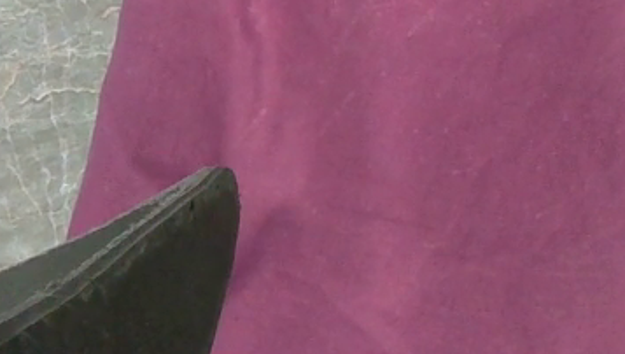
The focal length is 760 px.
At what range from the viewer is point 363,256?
0.302m

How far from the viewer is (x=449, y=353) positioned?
29.3 centimetres

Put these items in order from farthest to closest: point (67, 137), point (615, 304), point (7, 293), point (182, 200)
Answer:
point (67, 137)
point (615, 304)
point (182, 200)
point (7, 293)

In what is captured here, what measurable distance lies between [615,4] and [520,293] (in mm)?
118

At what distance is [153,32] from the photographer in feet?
0.948

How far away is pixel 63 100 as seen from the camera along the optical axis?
14.53 inches

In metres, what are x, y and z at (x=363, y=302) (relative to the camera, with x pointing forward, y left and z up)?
(0.300, -0.021, -0.048)

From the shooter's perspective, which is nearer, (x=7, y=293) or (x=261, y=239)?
(x=7, y=293)

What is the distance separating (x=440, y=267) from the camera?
297 mm

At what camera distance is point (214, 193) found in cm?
14.0

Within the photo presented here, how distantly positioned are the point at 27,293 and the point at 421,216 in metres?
0.216

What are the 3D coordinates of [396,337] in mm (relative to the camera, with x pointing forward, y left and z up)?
(296, -33, -61)

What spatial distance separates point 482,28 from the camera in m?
0.286

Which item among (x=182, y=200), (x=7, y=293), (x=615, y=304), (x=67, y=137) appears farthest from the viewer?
(x=67, y=137)

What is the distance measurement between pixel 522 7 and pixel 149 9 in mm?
140

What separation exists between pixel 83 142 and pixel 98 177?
3.19 inches

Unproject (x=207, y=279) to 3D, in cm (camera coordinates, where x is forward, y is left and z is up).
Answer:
(13.9, 1.7, -1.7)

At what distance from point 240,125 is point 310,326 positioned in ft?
0.265

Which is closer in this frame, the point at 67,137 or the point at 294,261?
the point at 294,261

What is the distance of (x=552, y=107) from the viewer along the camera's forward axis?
0.932 feet

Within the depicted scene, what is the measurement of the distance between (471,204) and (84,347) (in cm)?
21.5

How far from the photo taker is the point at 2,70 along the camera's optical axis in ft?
1.223

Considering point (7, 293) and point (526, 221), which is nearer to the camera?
point (7, 293)
